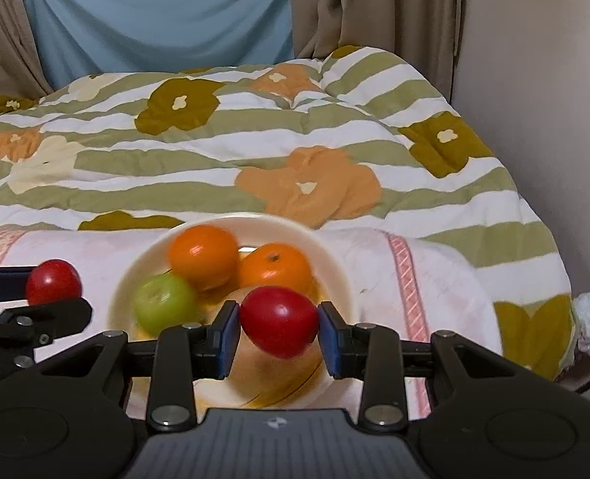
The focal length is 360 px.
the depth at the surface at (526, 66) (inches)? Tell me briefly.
About 31 inches.
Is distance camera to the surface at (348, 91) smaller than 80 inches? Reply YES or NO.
YES.
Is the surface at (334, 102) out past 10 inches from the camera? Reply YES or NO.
YES.
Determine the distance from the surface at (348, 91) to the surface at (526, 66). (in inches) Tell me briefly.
21 inches or so.
